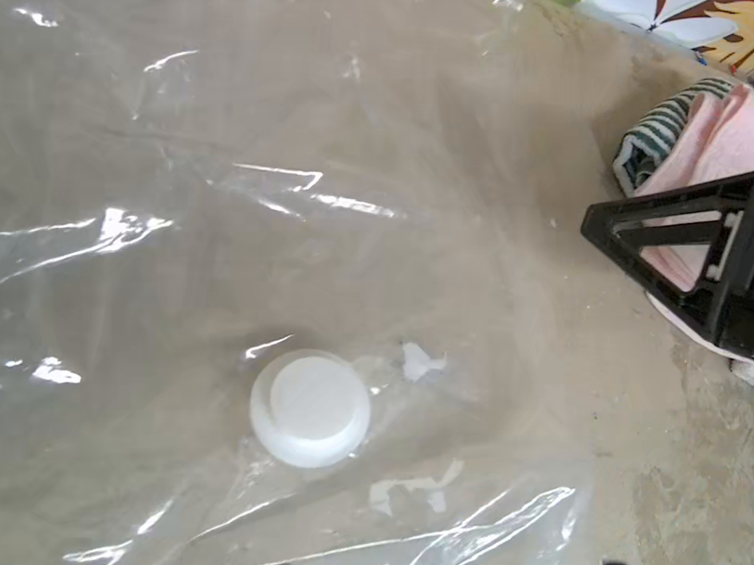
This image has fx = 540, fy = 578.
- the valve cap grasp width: 5.5cm
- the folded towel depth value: 45.2cm
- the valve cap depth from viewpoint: 24.2cm
